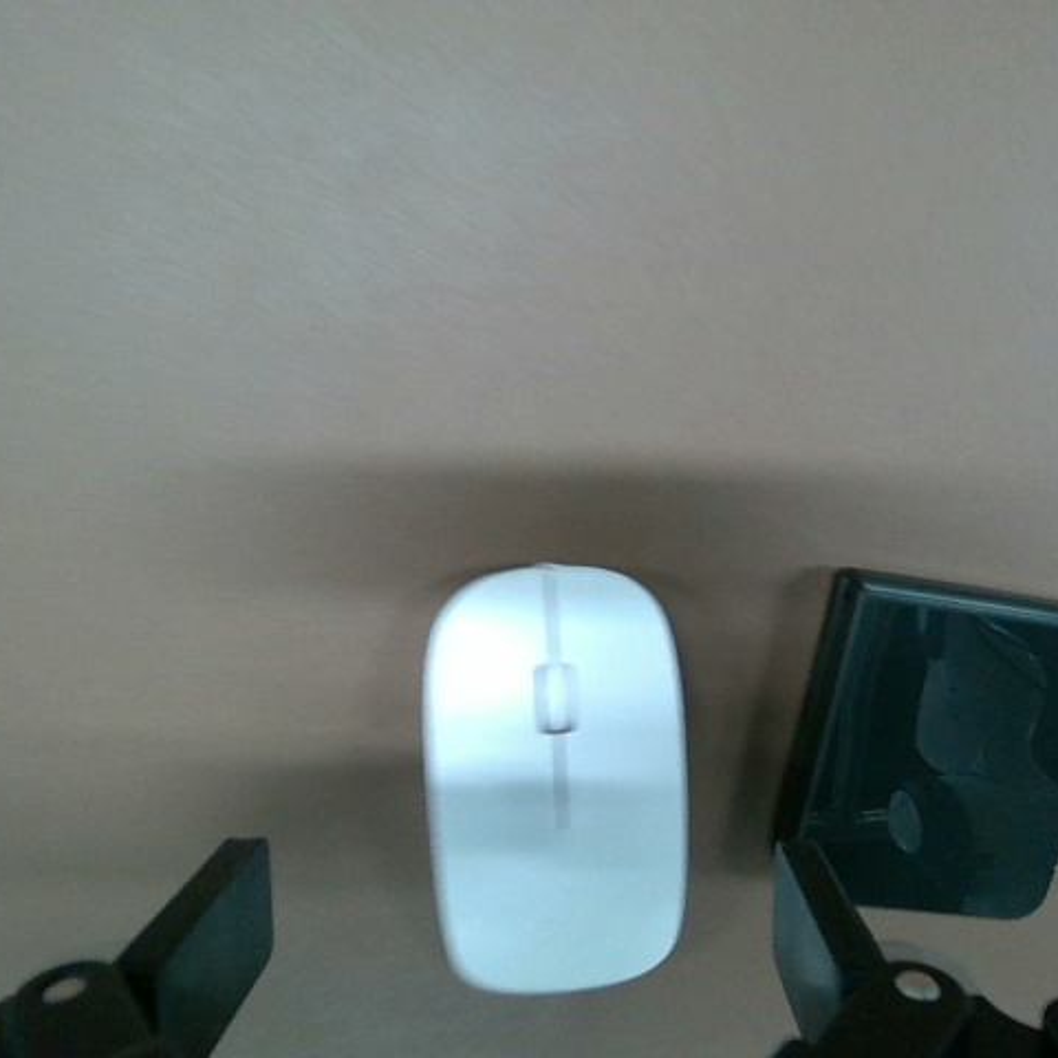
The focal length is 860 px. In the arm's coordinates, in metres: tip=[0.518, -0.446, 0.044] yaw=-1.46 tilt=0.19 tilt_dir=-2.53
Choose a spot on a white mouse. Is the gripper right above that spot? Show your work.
White mouse: at (558, 772)
Spot straight below the gripper: (519, 776)
Error right in the image: about 0.009 m
Error up in the image: about 0.000 m
Image right, in the arm's axes = (cos(yaw), sin(yaw)) = (cos(-1.46), sin(-1.46)) = (0.111, -0.994)
Image up, in the arm's axes = (-sin(yaw), cos(yaw)) = (0.994, 0.111)
Move = error right * image right + error up * image up = 0.009 * (0.111, -0.994) + 0.000 * (0.994, 0.111) = (0.001, -0.009) m
Target = tip + move = (0.518, -0.446) + (0.001, -0.009) = (0.519, -0.455) m
Length of the move = sqrt(0.001^2 + (-0.009)^2) = 0.009 m
Lined up (within 0.02 m)? 0.009 < 0.02, so yes
